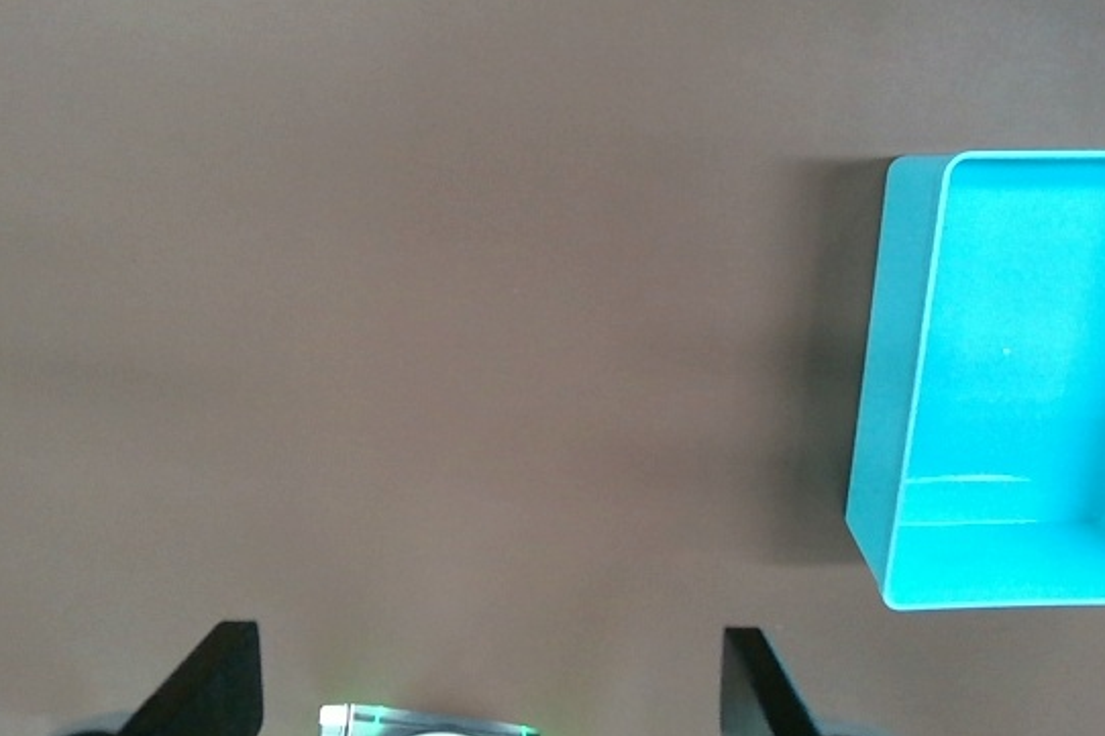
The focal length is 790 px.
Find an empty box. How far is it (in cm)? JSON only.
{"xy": [1034, 376], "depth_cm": 61.8}
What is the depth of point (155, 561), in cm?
65.5
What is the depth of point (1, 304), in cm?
58.4
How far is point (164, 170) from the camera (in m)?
0.557
